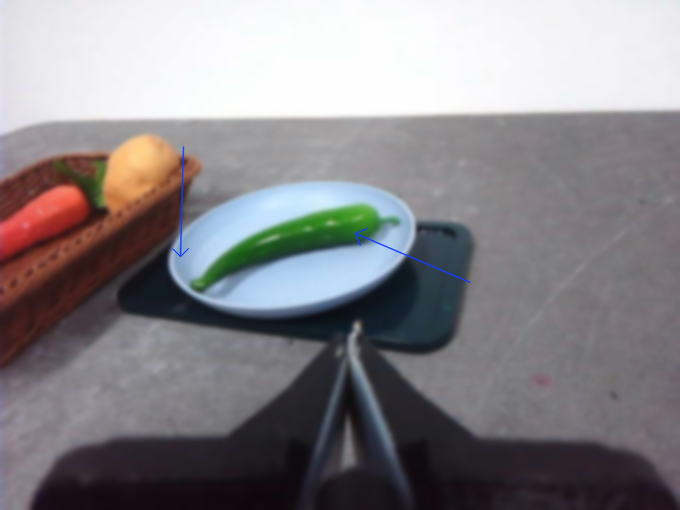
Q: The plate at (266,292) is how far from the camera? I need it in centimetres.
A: 36.5
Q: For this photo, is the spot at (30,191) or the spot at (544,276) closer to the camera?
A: spot at (544,276)
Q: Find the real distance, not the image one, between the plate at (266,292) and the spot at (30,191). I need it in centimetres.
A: 30.2
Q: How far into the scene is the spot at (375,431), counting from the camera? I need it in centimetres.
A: 8.9
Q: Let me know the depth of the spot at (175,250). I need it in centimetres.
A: 38.6
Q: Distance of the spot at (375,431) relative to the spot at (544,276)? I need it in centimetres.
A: 30.3
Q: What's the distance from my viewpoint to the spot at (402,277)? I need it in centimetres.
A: 37.1
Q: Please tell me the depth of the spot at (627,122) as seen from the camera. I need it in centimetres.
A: 61.0
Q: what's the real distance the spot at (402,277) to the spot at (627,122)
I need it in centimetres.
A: 43.4
